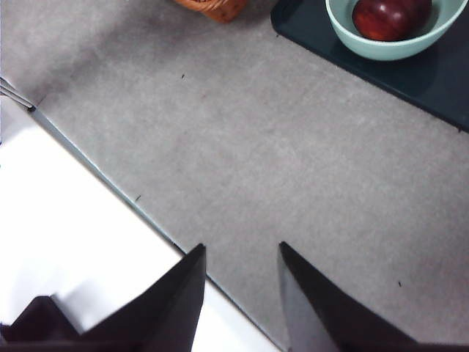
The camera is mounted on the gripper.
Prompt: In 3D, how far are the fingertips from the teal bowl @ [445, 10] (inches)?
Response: 12.5 in

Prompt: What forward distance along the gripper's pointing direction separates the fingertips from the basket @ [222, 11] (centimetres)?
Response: 31.8 cm

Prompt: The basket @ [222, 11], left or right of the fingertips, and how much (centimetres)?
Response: left: 2.1 cm

